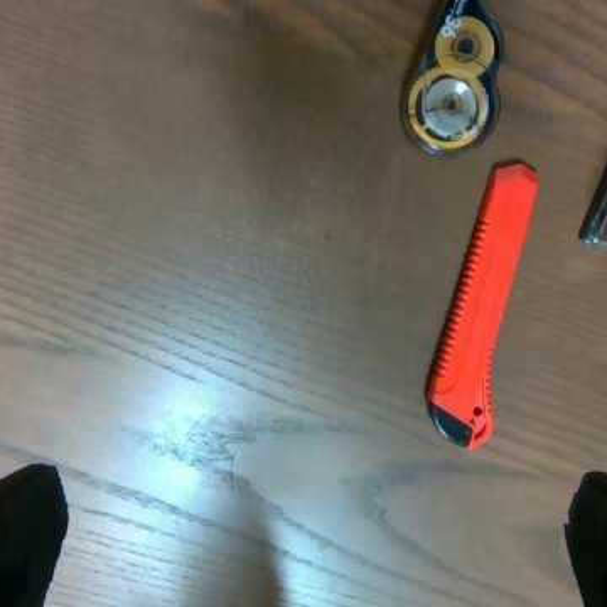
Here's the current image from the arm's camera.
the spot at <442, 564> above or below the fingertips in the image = below
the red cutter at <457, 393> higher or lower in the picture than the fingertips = higher
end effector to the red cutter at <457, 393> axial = 0.164m
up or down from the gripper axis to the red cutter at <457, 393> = down
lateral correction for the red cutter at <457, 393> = right: 0.075m
